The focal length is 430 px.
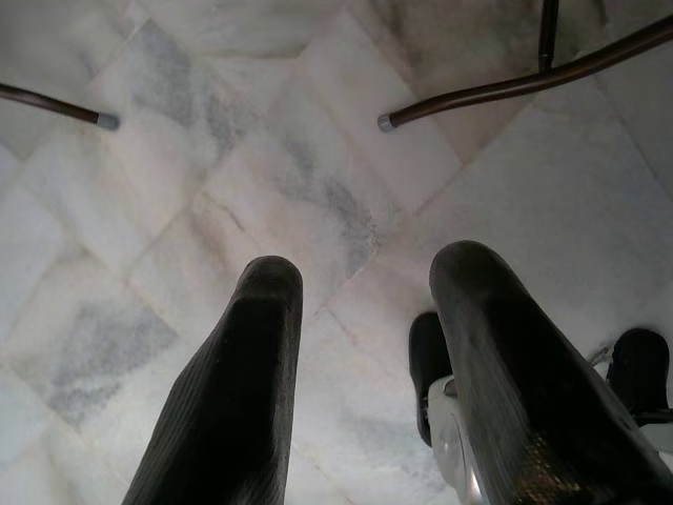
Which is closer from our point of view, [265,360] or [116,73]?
[265,360]

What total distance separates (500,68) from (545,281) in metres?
0.324

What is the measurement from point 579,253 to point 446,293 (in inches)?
24.93

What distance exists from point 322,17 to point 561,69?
376 millimetres

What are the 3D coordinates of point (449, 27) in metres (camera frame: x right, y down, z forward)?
(0.169, -0.344, 0.666)

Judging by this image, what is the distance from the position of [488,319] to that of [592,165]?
0.674m

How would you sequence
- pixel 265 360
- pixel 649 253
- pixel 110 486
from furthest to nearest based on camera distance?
1. pixel 110 486
2. pixel 649 253
3. pixel 265 360

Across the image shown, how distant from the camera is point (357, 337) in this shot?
2.195ft

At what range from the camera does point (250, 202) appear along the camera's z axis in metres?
0.691

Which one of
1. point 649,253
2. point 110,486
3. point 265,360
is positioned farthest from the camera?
point 110,486

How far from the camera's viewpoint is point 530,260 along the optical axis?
643 millimetres

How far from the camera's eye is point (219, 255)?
2.278 ft

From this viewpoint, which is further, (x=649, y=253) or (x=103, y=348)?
(x=103, y=348)

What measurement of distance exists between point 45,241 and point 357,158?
0.537m

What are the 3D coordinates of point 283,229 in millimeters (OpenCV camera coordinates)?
(-86, -36, 685)

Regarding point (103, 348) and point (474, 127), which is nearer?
point (474, 127)

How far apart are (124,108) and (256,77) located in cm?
22.7

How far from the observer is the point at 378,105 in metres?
0.674

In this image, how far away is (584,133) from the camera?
63.8 centimetres

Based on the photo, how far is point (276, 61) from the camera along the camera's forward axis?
69.3 centimetres

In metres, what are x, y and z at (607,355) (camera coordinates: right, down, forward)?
(0.388, 0.147, 0.632)

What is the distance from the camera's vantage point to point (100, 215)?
72.1cm

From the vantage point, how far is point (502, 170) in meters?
0.649
